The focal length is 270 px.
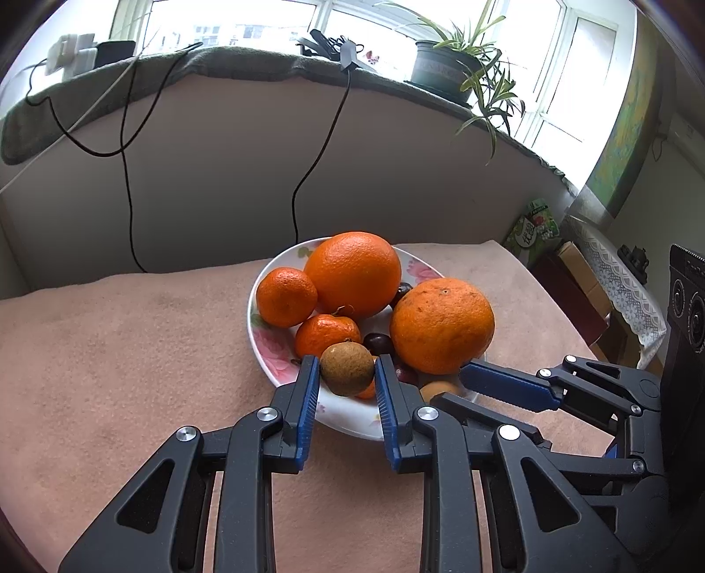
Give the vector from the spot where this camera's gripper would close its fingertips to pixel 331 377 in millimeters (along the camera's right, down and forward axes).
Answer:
(-7, 3, -15)

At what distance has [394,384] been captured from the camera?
9.5cm

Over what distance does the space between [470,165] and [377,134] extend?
236 millimetres

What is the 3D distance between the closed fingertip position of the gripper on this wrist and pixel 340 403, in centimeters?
3.2

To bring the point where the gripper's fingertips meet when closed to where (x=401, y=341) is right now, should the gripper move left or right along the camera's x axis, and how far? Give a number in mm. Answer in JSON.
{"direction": "right", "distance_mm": 34}

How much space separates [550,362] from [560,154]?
192.0cm

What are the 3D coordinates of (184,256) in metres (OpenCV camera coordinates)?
(-0.232, -0.052, 0.333)

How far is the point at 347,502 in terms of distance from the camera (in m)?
0.121

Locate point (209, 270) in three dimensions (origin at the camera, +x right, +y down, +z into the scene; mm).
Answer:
(-122, -20, 217)

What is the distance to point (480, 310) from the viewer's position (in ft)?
0.512

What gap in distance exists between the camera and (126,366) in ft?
0.436

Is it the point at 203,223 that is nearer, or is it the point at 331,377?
the point at 331,377

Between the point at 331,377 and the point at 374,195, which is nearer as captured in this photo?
the point at 331,377

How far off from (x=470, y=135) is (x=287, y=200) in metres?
0.352

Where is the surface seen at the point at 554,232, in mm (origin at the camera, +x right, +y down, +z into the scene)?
(608, -180, 611)

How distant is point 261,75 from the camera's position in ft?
0.714

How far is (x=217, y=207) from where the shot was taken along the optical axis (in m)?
0.309

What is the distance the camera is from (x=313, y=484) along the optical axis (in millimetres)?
125

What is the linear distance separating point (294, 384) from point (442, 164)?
0.463 metres

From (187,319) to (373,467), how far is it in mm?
164

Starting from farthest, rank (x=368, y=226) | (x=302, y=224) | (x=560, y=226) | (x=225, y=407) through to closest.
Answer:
(x=560, y=226)
(x=368, y=226)
(x=302, y=224)
(x=225, y=407)

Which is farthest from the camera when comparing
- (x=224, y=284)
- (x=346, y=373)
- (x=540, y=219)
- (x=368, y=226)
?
(x=540, y=219)

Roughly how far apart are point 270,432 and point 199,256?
34.5cm

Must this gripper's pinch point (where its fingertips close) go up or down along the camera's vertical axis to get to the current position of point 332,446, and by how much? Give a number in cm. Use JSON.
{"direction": "down", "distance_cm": 5.7}

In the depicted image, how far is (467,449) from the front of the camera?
0.060 m

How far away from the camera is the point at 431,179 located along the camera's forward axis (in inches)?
17.46

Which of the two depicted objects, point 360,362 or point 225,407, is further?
point 225,407
